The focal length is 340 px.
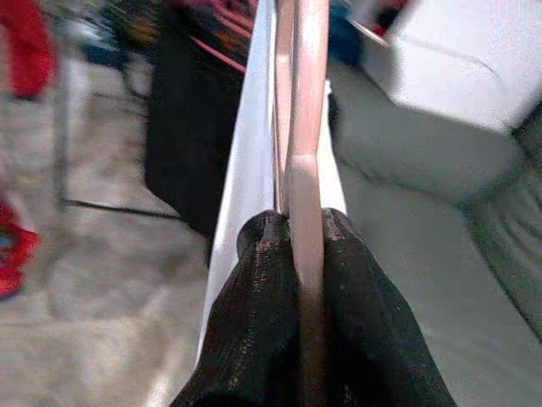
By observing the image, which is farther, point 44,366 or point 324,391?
point 44,366

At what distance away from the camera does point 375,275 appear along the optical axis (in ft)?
0.211

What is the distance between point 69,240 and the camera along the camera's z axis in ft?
3.264

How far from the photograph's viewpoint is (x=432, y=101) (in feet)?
2.681

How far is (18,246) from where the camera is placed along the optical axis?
85.8cm

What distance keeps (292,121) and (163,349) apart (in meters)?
0.873

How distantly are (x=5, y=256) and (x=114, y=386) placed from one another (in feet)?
1.378

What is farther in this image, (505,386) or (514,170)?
(514,170)

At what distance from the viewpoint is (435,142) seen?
797 millimetres

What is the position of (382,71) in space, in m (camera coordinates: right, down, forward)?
(0.278, -0.319, 0.856)

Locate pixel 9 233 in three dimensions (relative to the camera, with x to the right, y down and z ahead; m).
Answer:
(-0.648, 0.084, 0.847)

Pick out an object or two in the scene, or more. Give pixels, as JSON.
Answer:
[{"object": "hanger", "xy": [304, 102]}, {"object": "white garment", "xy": [246, 170]}]

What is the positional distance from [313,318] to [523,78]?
95.2 centimetres

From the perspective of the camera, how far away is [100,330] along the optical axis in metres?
0.825

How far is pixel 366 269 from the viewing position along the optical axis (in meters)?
0.064

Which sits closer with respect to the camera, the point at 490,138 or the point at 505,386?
the point at 505,386

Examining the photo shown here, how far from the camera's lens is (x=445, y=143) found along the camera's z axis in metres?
0.797

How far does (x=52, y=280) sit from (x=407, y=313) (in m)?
1.040
